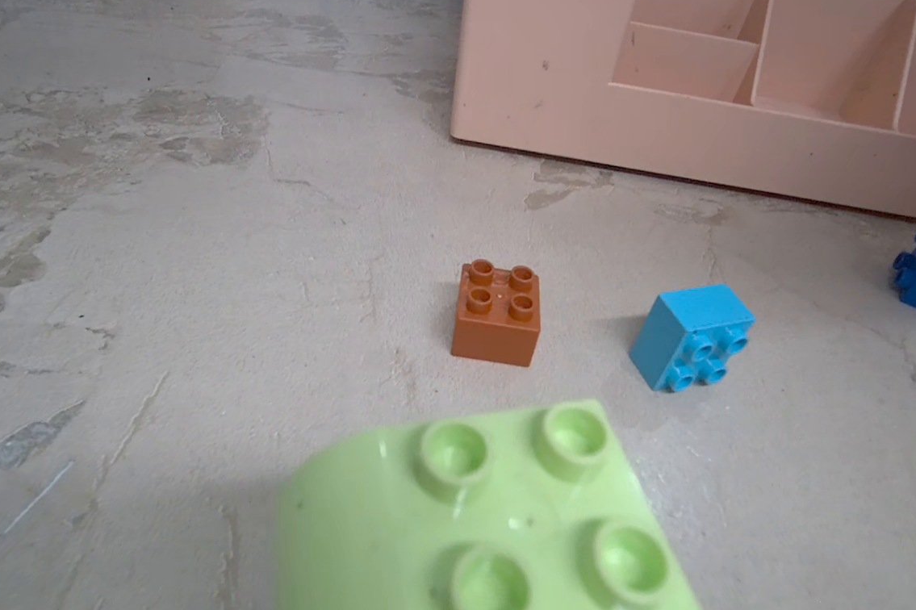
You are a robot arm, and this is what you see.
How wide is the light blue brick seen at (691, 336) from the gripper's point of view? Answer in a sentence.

The real-world width of the light blue brick seen at (691, 336) is close to 1.4 in.

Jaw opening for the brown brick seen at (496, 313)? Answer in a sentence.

The width across the brown brick seen at (496, 313) works out to 1.2 in.

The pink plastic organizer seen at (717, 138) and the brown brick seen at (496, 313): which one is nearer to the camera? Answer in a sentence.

The nearer to the camera, of the pink plastic organizer seen at (717, 138) and the brown brick seen at (496, 313), is the brown brick.

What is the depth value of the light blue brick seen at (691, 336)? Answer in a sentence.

The light blue brick seen at (691, 336) sits 7.3 in from the camera.

